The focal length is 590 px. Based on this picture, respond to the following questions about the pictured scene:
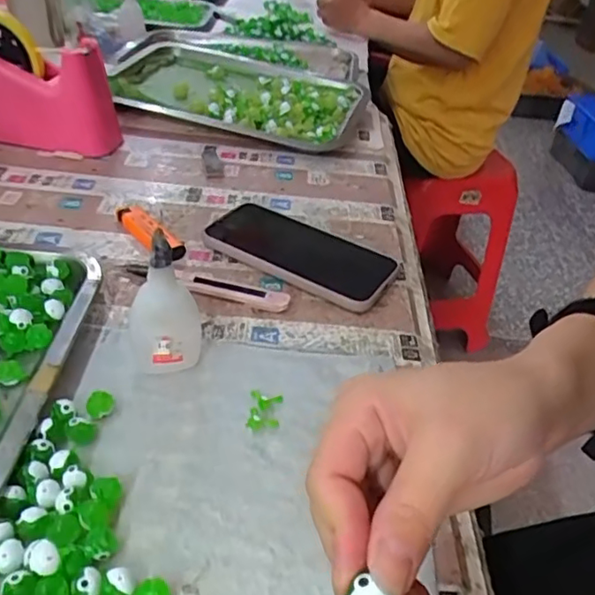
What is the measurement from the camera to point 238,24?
106.9cm

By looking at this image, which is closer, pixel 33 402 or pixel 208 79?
pixel 33 402

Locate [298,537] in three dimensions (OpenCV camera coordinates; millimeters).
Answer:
(1, 125, 308)

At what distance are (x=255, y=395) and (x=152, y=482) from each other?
8.4 centimetres

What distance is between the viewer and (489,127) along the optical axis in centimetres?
123.3

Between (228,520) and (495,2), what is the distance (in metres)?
0.996

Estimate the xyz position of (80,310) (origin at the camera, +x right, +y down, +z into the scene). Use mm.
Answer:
(-150, 9, 409)

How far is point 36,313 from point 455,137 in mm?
992

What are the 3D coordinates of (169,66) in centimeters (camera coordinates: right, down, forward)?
(-17.7, -31.9, 81.5)

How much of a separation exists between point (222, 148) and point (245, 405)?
0.377m

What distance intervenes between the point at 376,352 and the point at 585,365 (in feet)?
0.613

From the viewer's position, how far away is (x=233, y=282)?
0.471 meters

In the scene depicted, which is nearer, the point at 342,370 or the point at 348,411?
the point at 348,411

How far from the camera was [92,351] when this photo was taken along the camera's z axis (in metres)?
0.404

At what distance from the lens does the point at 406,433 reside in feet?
0.682

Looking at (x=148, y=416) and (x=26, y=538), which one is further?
(x=148, y=416)

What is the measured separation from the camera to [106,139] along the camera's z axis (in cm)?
74.0

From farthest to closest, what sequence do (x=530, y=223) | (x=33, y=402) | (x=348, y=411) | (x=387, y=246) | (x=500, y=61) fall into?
(x=530, y=223) → (x=500, y=61) → (x=387, y=246) → (x=33, y=402) → (x=348, y=411)

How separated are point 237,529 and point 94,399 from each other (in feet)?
0.380

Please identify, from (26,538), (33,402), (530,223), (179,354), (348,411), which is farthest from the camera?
(530,223)

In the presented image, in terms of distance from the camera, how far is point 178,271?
0.478 m

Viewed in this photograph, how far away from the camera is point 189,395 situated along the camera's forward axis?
1.249 feet

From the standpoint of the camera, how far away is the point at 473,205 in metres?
1.376
